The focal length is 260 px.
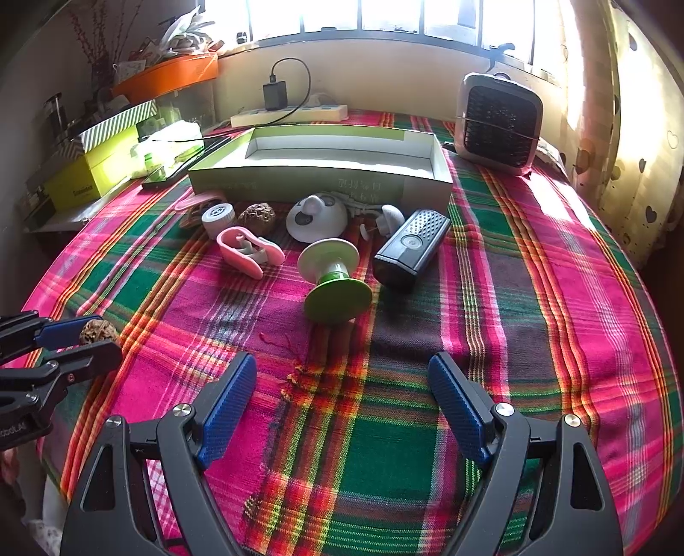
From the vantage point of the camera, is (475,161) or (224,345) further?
(475,161)

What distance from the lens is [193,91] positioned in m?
0.427

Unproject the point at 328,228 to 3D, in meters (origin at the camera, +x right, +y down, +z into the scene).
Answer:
(-0.008, -0.040, 0.176)

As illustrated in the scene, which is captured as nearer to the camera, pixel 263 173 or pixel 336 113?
pixel 263 173

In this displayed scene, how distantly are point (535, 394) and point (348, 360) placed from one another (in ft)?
0.340

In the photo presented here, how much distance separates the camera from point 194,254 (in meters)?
0.180

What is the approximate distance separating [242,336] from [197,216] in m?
0.133

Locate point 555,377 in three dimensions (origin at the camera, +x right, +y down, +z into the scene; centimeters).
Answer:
(12.3, 5.2, 10.6)

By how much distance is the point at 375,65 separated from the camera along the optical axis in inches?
17.26

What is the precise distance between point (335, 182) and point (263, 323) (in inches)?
4.81

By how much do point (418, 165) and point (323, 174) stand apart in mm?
143

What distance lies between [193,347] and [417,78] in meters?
0.651

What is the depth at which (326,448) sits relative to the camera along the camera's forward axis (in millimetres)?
95

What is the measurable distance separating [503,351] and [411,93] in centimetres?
60.3

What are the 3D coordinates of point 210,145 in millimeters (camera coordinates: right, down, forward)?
(-219, -240, 361)

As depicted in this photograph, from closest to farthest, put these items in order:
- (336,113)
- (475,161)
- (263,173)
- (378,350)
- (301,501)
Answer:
(301,501)
(378,350)
(263,173)
(475,161)
(336,113)

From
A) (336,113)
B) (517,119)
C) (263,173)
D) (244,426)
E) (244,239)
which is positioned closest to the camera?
(244,426)

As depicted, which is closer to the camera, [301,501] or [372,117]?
[301,501]

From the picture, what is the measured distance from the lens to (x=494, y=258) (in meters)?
0.171

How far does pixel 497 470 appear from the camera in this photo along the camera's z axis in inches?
1.74

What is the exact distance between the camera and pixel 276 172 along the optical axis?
0.197m

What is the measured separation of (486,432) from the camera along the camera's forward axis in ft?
0.199

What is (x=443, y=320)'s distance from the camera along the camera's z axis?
0.138 m
